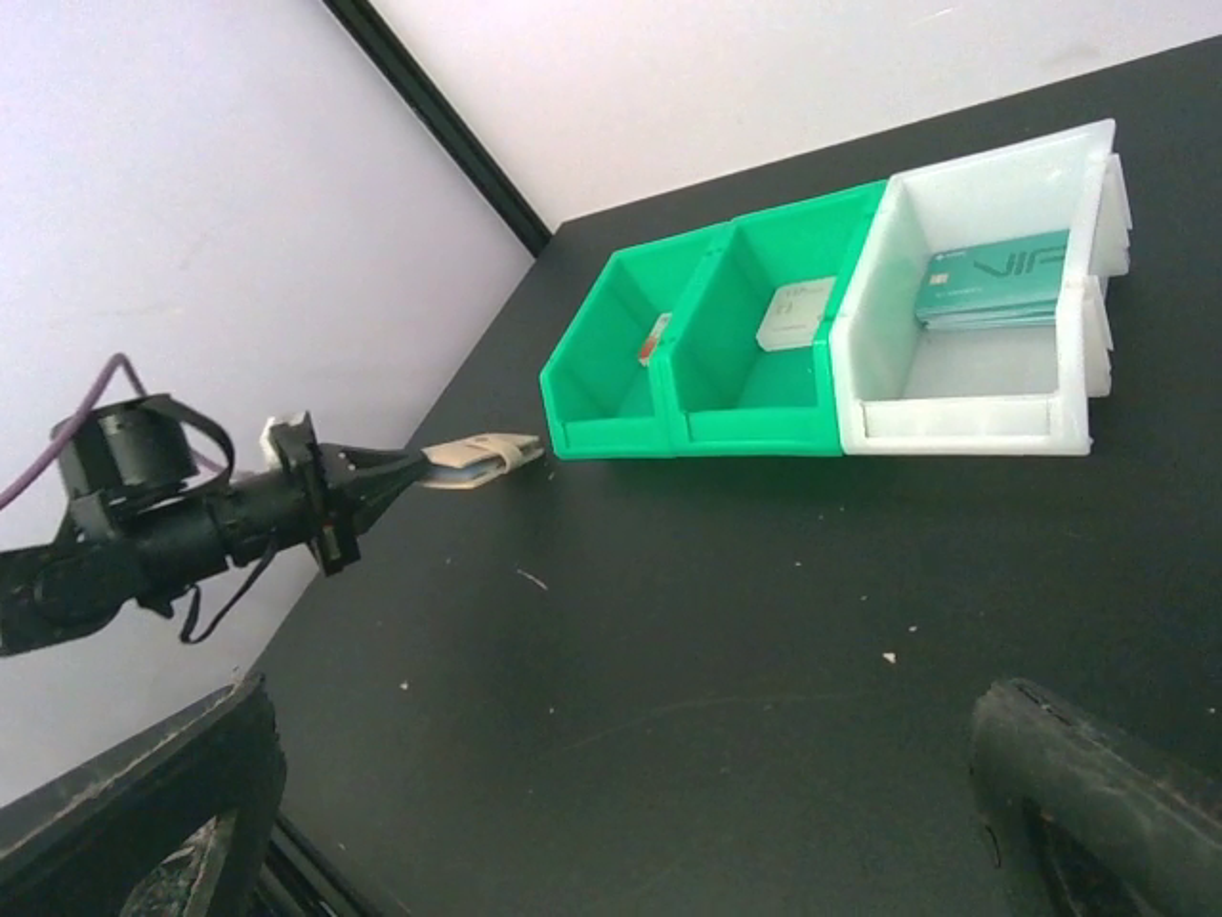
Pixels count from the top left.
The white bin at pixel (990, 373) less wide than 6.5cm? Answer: No
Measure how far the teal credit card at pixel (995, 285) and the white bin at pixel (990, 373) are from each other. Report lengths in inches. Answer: 2.3in
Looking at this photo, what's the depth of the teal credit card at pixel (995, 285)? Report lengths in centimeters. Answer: 44.6cm
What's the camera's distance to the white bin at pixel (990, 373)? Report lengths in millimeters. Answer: 428mm
